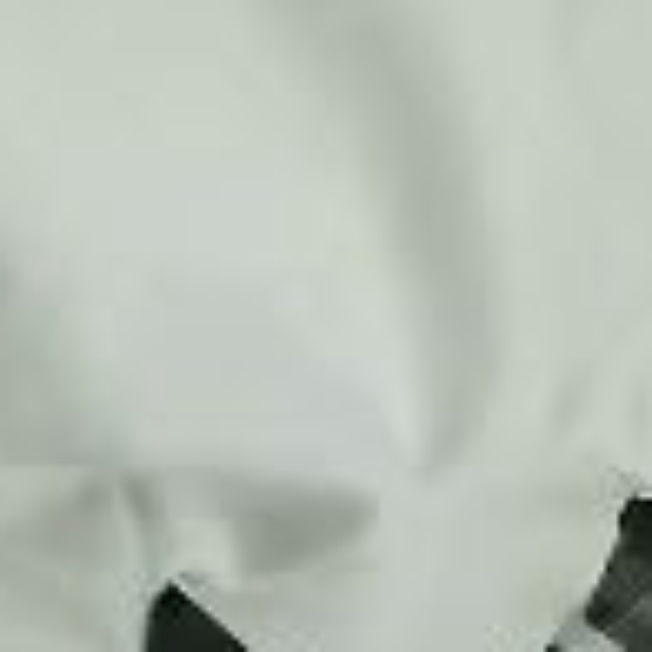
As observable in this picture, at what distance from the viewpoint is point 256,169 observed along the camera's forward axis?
0.562ft

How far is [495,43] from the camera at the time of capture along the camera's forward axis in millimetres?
197

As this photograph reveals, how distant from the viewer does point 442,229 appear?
209 millimetres

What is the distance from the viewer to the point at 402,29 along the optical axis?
178 mm

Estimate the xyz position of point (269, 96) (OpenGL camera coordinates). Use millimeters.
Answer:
(-6, 24, -167)

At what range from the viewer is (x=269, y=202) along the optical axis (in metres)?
0.177

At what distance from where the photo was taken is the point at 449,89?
192mm

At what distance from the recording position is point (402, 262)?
0.207 metres

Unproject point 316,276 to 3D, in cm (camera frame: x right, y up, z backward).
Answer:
(-0.1, 0.6, -19.3)

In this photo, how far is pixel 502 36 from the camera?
0.198 meters

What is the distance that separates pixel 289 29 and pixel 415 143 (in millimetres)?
33

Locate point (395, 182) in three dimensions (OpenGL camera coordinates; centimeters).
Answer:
(0.8, 1.7, -19.5)

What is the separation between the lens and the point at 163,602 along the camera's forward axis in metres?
0.157
